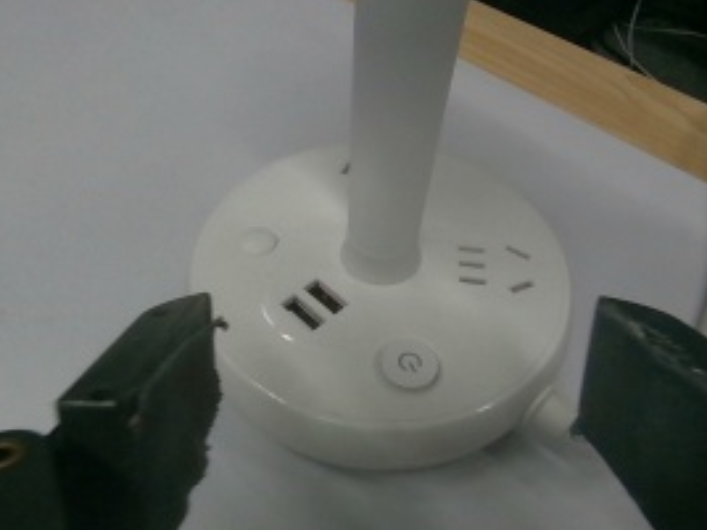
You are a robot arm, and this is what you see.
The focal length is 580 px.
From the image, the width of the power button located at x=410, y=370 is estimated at 1.6 cm.
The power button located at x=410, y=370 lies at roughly 15.1 cm from the camera.
